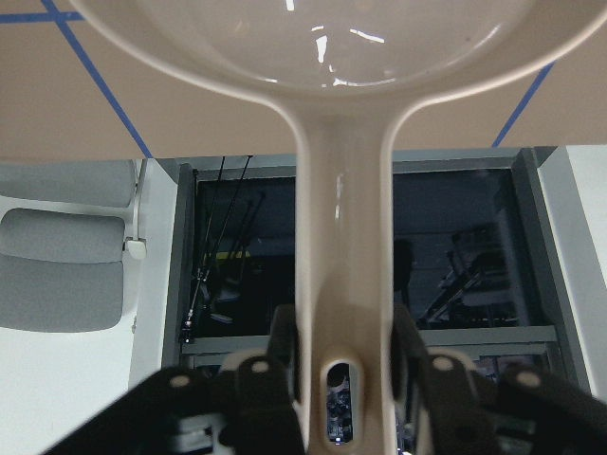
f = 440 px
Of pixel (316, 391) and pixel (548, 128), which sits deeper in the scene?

pixel (548, 128)

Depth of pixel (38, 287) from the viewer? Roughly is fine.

1534 millimeters

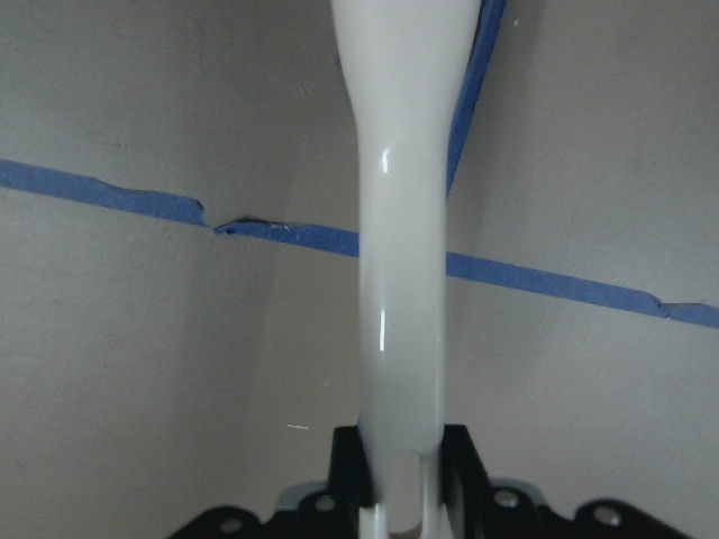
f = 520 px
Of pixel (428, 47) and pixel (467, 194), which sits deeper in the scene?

pixel (467, 194)

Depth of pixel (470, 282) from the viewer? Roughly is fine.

211 millimeters

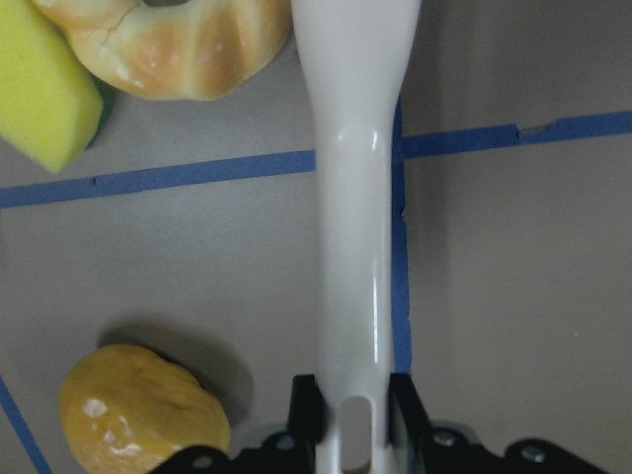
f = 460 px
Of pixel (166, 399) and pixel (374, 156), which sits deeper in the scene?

pixel (166, 399)

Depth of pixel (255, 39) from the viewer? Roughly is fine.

165 millimeters

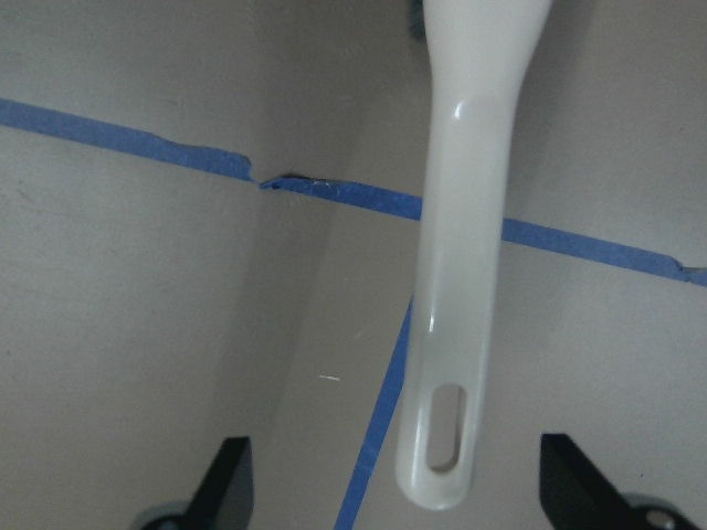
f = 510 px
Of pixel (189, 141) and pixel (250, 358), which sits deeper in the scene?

pixel (250, 358)

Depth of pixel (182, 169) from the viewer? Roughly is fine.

203 millimeters

